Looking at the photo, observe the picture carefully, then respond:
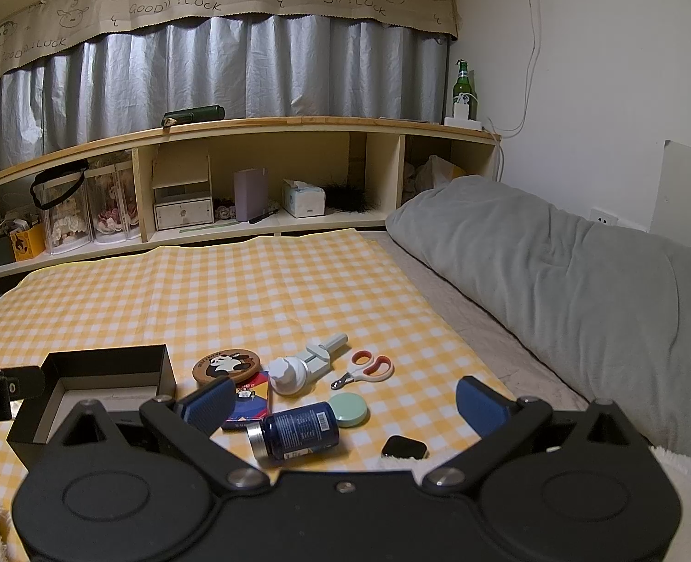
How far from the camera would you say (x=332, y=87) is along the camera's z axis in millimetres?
1070

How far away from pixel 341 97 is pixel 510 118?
579mm

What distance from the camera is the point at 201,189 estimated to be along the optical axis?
0.909 metres

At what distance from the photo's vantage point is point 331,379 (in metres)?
0.459

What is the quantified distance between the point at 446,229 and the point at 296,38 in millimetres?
831

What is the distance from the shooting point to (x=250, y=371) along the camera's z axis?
43.0cm

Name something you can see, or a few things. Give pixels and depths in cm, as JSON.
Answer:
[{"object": "empty black box", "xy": [111, 366], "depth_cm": 38.7}, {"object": "colourful card box", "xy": [249, 405], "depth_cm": 38.7}, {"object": "mint round case", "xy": [348, 410], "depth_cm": 38.9}, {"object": "grey pillow", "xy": [548, 274], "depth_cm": 54.6}, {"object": "green bottle", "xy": [463, 84], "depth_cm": 99.1}, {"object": "panda coaster", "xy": [225, 365], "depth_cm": 44.5}]

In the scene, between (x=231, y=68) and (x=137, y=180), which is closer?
(x=137, y=180)

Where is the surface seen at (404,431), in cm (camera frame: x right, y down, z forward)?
(6.9, 17.7, 37.1)

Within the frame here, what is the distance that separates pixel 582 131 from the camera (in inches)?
26.13

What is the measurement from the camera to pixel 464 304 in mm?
650

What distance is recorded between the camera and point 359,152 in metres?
1.118

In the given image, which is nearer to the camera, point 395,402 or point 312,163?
point 395,402

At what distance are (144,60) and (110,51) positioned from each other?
0.450 ft

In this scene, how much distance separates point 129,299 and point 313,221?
0.533 m

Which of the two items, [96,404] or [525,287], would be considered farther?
[525,287]

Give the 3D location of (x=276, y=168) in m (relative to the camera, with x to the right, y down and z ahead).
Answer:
(-0.223, -0.363, 1.046)

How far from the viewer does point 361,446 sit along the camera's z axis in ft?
1.156
